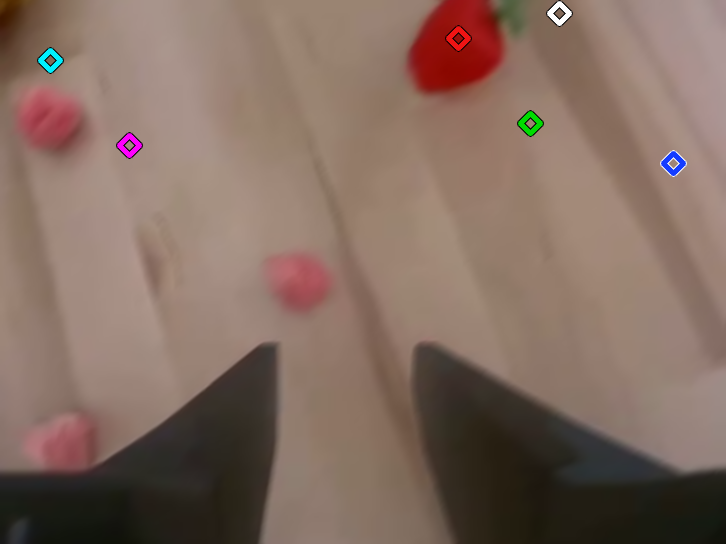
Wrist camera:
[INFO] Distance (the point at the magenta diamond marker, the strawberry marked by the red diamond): 15.7 cm
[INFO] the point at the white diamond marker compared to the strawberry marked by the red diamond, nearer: The strawberry marked by the red diamond
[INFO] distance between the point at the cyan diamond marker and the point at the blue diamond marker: 30.0 cm
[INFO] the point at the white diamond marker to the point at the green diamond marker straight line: 5.8 cm
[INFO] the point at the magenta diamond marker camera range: 23.3 cm
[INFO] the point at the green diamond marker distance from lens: 24.3 cm
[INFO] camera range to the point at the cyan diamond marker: 23.7 cm
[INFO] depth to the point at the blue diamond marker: 24.3 cm
